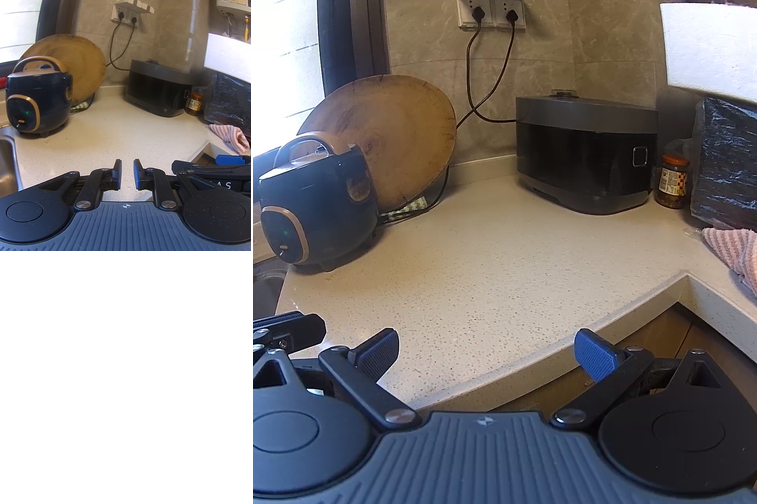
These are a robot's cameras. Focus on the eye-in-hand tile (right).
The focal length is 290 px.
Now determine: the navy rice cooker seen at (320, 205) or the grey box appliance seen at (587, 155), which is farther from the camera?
That's the grey box appliance.
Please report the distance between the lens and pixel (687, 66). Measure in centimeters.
Pixel (687, 66) sits about 34.1 centimeters away.
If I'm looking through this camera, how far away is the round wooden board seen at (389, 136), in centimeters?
The depth is 55.4 centimeters.
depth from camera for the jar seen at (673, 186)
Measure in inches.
Somewhere near 21.9 inches.
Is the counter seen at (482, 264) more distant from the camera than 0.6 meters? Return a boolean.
False
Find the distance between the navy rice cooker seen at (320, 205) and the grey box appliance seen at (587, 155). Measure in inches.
It's about 17.8 inches.
